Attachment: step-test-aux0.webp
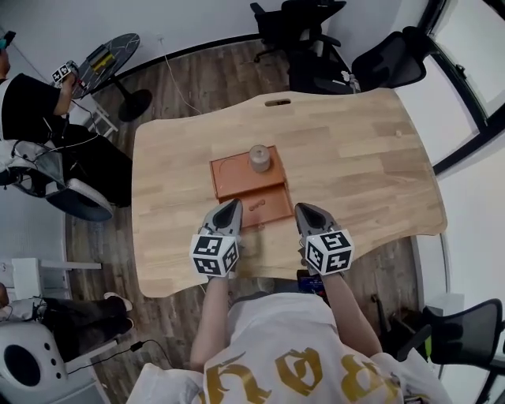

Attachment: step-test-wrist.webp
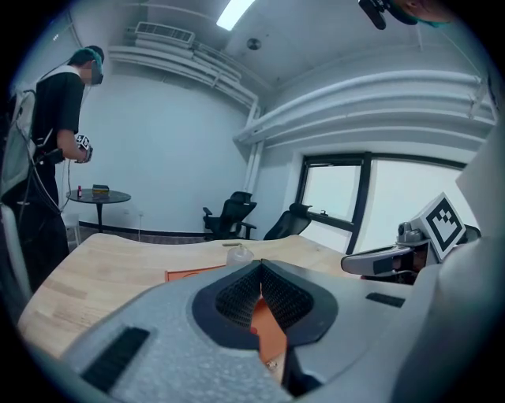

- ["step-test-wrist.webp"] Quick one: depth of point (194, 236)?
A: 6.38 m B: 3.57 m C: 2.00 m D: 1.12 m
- C
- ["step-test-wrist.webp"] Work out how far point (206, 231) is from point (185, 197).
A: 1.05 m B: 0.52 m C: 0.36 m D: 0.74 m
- D
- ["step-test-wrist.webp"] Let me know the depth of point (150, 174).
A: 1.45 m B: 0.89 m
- A
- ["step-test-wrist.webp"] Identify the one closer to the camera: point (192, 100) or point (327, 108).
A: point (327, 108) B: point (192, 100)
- A
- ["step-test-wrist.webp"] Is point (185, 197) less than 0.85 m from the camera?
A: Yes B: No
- B
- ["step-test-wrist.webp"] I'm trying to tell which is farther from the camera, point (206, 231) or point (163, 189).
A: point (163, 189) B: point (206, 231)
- B
